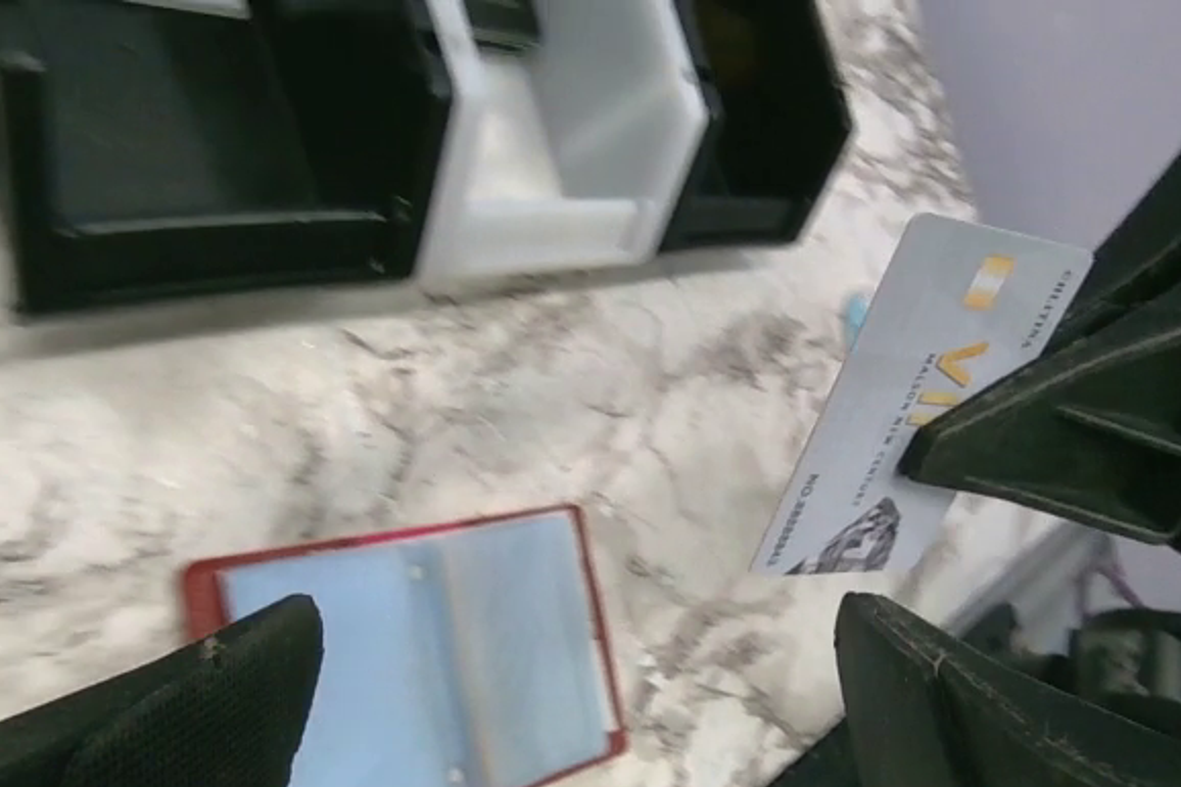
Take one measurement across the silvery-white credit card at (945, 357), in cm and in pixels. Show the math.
Real span ≈ 8.3 cm
Edges: (845, 571), (1004, 232)
Span in the image = √((1004 - 845)² + (571 - 232)²) = 374 px
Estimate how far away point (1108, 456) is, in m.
0.214
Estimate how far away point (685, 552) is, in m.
0.414
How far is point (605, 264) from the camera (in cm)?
37.0
